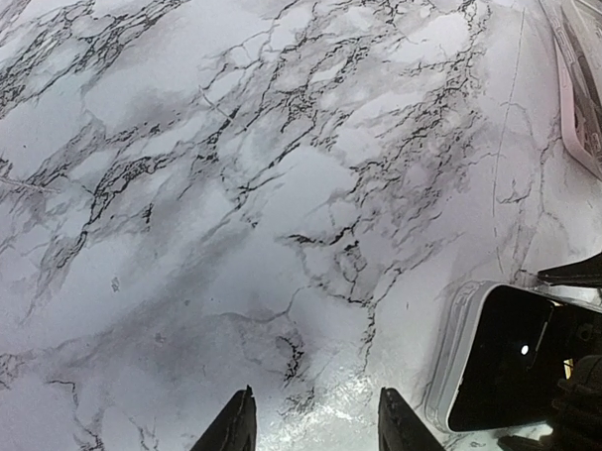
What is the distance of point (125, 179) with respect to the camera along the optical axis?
0.414 feet

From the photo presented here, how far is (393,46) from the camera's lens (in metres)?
0.155

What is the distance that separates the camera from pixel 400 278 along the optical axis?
0.462 feet

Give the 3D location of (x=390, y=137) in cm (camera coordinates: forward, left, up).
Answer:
(14.8, -4.1, 4.1)

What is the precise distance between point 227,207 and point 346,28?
0.360 ft

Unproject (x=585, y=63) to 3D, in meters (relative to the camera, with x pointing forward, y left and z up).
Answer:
(0.155, -0.197, 0.115)

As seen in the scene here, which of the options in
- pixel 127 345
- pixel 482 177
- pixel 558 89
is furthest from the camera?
pixel 558 89

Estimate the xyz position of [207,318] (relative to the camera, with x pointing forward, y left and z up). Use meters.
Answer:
(0.126, 0.037, -0.037)

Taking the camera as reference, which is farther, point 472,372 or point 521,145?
point 521,145

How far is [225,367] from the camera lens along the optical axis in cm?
12.5

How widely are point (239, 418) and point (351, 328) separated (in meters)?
0.071

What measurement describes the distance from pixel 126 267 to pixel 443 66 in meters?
0.185

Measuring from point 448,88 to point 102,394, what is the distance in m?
0.224

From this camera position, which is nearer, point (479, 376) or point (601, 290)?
point (479, 376)

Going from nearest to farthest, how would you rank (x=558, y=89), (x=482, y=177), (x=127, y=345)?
1. (x=127, y=345)
2. (x=482, y=177)
3. (x=558, y=89)

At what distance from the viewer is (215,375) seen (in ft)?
0.406

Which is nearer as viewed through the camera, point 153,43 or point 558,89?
point 153,43

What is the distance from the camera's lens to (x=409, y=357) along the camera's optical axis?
13.8 centimetres

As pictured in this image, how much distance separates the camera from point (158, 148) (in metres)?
0.130

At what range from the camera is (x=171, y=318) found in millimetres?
124

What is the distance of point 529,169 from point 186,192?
0.598 feet

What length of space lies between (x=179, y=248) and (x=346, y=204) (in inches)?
2.81

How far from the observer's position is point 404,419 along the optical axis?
0.070 meters
